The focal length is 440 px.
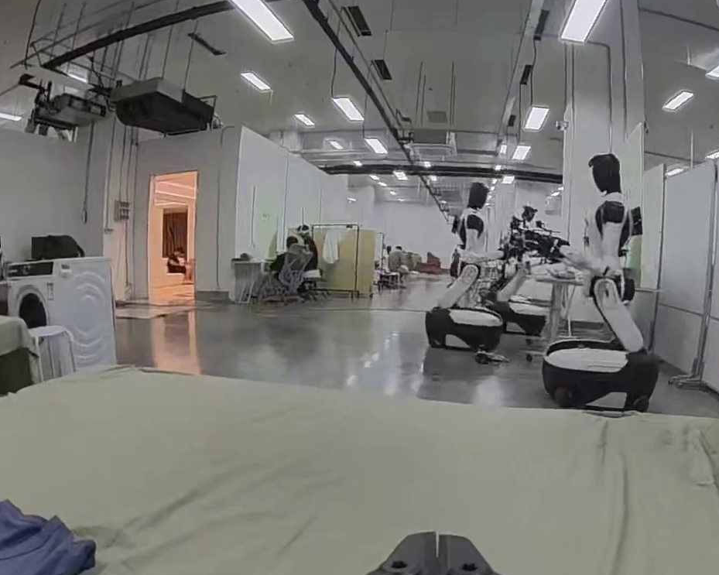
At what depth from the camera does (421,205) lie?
827.4 centimetres

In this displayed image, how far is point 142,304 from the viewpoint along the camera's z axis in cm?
767.4

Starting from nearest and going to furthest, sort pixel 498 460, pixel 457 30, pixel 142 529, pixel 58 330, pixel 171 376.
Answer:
pixel 142 529, pixel 498 460, pixel 171 376, pixel 58 330, pixel 457 30

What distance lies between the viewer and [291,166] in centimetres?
876.4

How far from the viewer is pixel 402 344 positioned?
14.877ft

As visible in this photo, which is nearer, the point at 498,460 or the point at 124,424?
the point at 498,460

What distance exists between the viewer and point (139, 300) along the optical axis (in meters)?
7.985

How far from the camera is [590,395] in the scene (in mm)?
2261

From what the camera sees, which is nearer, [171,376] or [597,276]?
[171,376]

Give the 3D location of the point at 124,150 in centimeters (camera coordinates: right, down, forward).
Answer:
(-453.3, -271.1, 760.5)

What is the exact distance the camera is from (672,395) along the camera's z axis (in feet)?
8.154

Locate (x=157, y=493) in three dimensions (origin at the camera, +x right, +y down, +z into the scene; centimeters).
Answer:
(-32.3, 29.9, 58.8)

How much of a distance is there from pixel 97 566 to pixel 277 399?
69.5 centimetres

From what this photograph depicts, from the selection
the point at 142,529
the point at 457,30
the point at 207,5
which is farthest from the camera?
the point at 457,30

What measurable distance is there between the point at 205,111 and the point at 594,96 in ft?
21.139

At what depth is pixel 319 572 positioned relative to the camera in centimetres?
43.1

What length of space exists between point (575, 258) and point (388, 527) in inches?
84.48

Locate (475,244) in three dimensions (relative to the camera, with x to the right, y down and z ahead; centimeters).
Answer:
(105.3, -41.4, 395.1)

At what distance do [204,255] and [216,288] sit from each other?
2.106ft

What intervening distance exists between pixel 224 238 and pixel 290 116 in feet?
10.251

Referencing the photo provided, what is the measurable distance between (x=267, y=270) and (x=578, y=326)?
524.8cm

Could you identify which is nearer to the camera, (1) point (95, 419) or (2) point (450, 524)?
(2) point (450, 524)

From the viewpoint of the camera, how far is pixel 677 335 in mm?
3144
